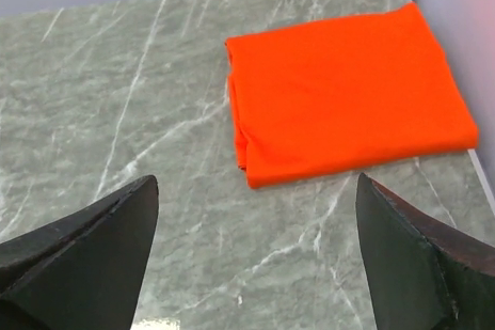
From the camera, how far is the orange cloth? Report lengths in cm.
47.0 cm
From this photo, how wide is the orange cloth? Report lengths in cm.
25.2 cm
